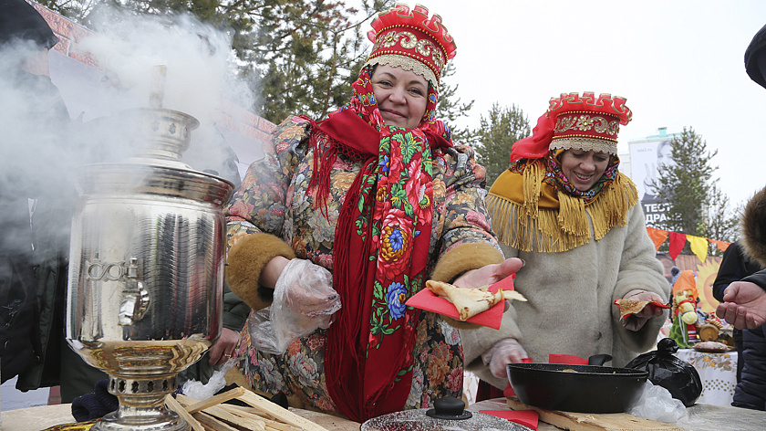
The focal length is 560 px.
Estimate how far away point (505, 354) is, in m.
1.609
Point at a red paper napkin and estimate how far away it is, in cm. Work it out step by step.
Position in the image: (452, 311)
Edges: (405, 303), (504, 305)
Span in pixels = √((504 - 405)² + (305 - 303)²) = 99 px
Physical span ≈ 19.7 cm
Depth = focal length × physical span / span in pixels = 560 × 19.7 / 99 = 111.4 cm
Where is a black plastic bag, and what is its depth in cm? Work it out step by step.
Position in the image: (670, 372)
Edges: (644, 353), (698, 396)
Span in pixels = √((698 - 644)² + (396 - 353)²) = 69 px
Physical span ≈ 20.4 cm
Depth = focal length × physical span / span in pixels = 560 × 20.4 / 69 = 165.6 cm
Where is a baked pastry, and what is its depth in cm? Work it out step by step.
Position in the image: (470, 298)
Edges: (429, 289), (524, 300)
Span in pixels = √((524 - 429)² + (300 - 289)²) = 96 px
Physical span ≈ 19.3 cm
Depth = focal length × physical span / span in pixels = 560 × 19.3 / 96 = 112.6 cm
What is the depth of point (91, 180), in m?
0.848
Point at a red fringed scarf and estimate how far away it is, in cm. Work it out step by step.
Position in the image: (375, 248)
Edges: (367, 418), (369, 68)
Span in pixels = √((369 - 367)² + (418 - 68)²) = 350 px
Physical span ≈ 92.6 cm
Depth = focal length × physical span / span in pixels = 560 × 92.6 / 350 = 148.2 cm
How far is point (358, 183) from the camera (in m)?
1.560
